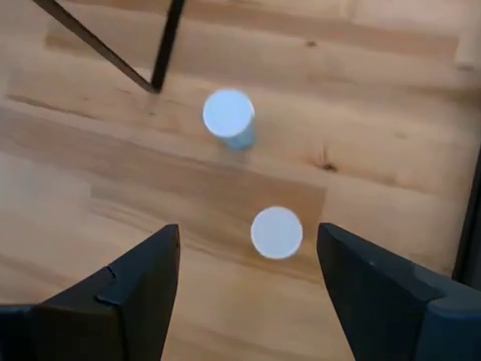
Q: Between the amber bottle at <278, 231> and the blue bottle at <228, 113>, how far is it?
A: 6.6 centimeters.
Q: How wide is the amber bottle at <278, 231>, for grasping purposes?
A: 2.6 centimeters.
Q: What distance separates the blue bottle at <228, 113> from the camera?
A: 17.2 centimeters.
